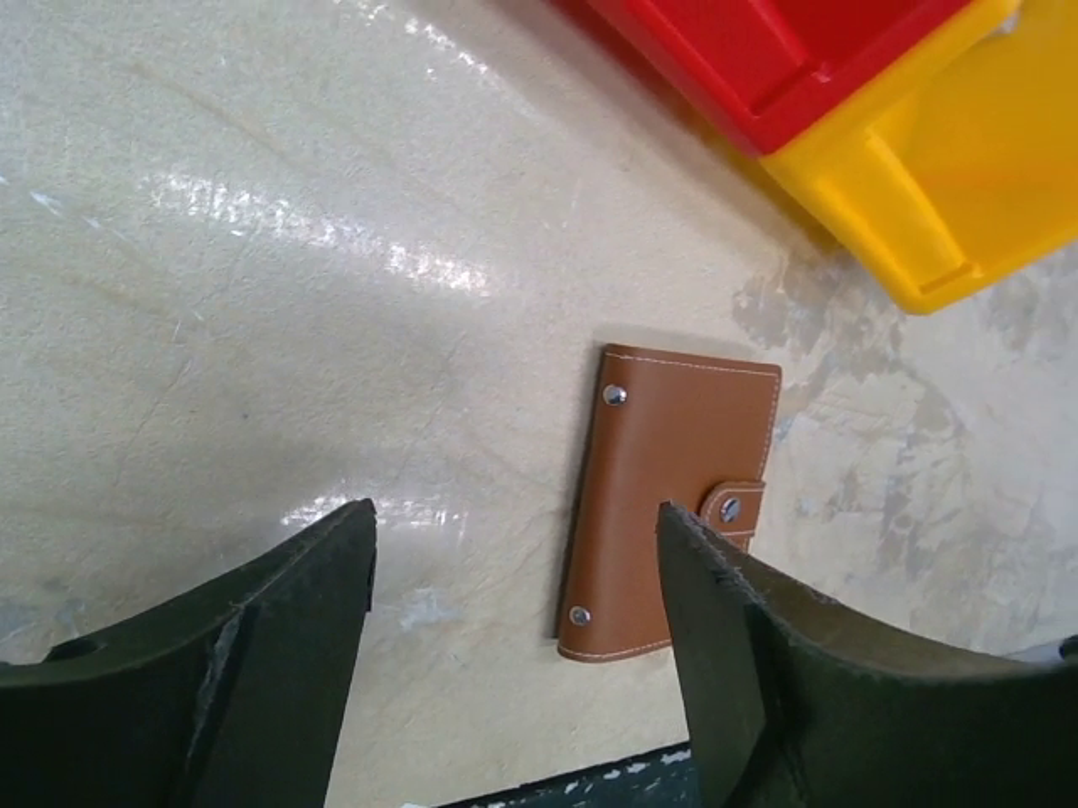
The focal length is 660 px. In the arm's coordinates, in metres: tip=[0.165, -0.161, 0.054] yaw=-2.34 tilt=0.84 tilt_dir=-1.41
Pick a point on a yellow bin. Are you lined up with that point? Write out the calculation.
Yellow bin: at (940, 172)
Where the gripper would land, going straight down: (430, 469)
Offset right in the picture ≈ 0.217 m
Offset up in the picture ≈ 0.097 m
Picture right, in the arm's axes = (cos(yaw), sin(yaw)) = (cos(-2.34), sin(-2.34)) = (-0.696, -0.718)
Picture up, in the arm's axes = (-sin(yaw), cos(yaw)) = (0.718, -0.696)
Move = offset right · picture right + offset up · picture up = 0.217 · (-0.696, -0.718) + 0.097 · (0.718, -0.696) = (-0.081, -0.223) m
Goal = tip + move = (0.165, -0.161) + (-0.081, -0.223) = (0.084, -0.384) m
Distance to move = √((-0.081)² + (-0.223)²) = 0.237 m
Lined up (within 0.02 m)? 0.237 ≥ 0.02, so no
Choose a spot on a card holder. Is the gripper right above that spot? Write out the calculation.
Card holder: at (683, 421)
Where the gripper would land, going straight down: (430, 469)
Offset right in the picture ≈ 0.082 m
Offset up in the picture ≈ 0.007 m
Picture right, in the arm's axes = (cos(yaw), sin(yaw)) = (cos(-2.34), sin(-2.34)) = (-0.696, -0.718)
Picture up, in the arm's axes = (-sin(yaw), cos(yaw)) = (0.718, -0.696)
Move = offset right · picture right + offset up · picture up = 0.082 · (-0.696, -0.718) + 0.007 · (0.718, -0.696) = (-0.052, -0.064) m
Goal = tip + move = (0.165, -0.161) + (-0.052, -0.064) = (0.113, -0.225) m
Distance to move = √((-0.052)² + (-0.064)²) = 0.082 m
Lined up (within 0.02 m)? 0.082 ≥ 0.02, so no
